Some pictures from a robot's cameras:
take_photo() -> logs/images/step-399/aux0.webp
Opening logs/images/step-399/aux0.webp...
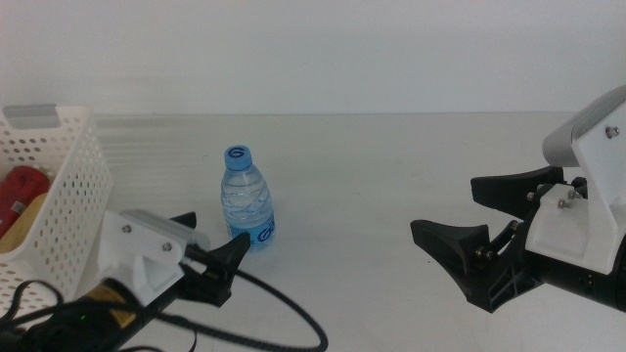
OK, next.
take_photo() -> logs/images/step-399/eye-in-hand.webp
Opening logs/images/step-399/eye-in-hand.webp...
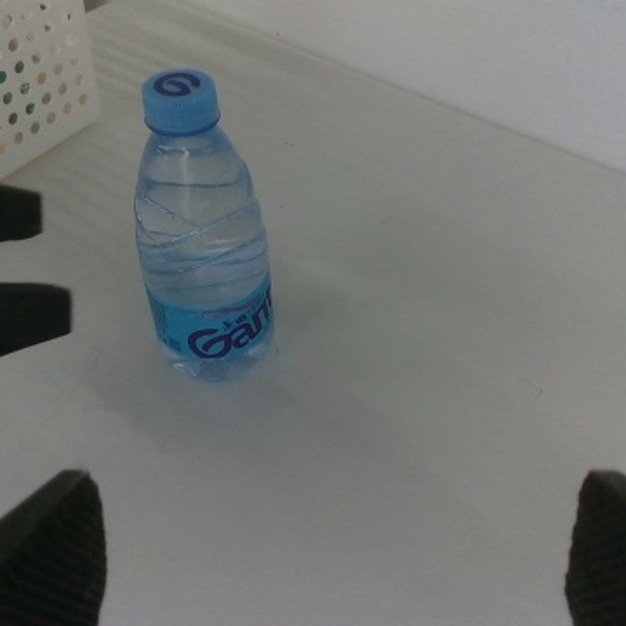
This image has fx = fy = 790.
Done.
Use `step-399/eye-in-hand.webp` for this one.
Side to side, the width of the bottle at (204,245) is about 5.9 centimeters.
